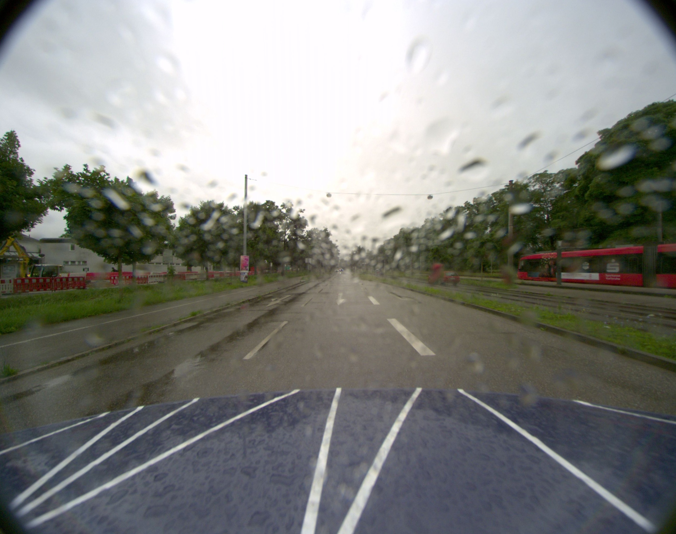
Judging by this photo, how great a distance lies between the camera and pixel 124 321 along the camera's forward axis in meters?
7.78

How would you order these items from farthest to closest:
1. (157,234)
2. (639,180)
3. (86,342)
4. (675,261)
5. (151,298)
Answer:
(639,180)
(675,261)
(151,298)
(157,234)
(86,342)

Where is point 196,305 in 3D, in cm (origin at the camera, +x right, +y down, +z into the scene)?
(-662, 167, 1100)

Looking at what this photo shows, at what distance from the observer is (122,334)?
20.7ft

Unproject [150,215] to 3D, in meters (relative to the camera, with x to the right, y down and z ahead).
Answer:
(-8.13, -2.32, 10.23)

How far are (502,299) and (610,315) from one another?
12.5ft

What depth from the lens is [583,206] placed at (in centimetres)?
3195

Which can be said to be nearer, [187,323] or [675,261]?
[187,323]

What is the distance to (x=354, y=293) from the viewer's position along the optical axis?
15266 mm

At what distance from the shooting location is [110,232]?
9104 millimetres

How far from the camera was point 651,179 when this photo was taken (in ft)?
76.1

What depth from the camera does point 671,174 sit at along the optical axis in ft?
76.3

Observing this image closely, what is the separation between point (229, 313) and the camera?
9.82 meters

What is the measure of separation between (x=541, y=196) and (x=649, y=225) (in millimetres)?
13083

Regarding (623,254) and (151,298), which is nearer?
(151,298)

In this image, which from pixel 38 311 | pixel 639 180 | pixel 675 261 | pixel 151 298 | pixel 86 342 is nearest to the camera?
pixel 86 342

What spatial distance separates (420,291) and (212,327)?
37.4 ft

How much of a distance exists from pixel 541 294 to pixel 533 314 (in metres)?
11.0

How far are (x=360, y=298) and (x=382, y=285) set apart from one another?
29.1 feet

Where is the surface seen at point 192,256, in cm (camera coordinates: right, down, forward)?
(-1809, -167, 2929)

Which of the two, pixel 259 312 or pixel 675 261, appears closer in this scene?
pixel 259 312

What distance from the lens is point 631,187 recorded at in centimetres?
2690

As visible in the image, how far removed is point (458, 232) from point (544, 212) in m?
22.0
